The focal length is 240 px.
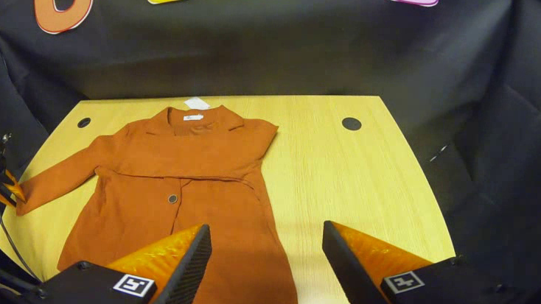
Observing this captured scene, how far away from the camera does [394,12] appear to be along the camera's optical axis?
17.20 inches

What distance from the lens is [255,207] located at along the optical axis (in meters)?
0.430

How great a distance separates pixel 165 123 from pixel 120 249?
0.397 m

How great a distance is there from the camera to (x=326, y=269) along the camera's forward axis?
13.53 inches

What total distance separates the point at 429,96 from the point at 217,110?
0.689 metres

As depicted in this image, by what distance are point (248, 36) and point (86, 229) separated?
62.6 cm

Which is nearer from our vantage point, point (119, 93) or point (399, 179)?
point (399, 179)

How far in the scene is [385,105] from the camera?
28.06 inches

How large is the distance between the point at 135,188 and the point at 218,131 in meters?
0.260

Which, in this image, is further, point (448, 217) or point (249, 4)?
point (448, 217)

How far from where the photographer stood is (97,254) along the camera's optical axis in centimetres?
32.3

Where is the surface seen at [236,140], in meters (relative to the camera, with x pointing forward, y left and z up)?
(0.550, 0.078, 0.028)

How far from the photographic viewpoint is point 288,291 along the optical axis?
1.028 feet

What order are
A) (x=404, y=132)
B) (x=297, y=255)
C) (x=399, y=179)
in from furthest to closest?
(x=404, y=132), (x=399, y=179), (x=297, y=255)

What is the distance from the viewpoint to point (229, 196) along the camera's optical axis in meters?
0.449

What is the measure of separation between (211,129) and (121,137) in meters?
0.267

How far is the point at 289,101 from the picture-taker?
0.702 meters

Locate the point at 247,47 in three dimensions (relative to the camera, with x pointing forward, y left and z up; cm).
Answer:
(54.3, 5.9, 29.8)

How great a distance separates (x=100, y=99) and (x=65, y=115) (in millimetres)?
222

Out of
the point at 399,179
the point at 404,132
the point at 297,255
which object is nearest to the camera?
the point at 297,255

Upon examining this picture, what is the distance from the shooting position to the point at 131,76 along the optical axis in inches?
24.21

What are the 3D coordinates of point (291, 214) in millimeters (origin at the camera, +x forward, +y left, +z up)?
(428, -39, -133)
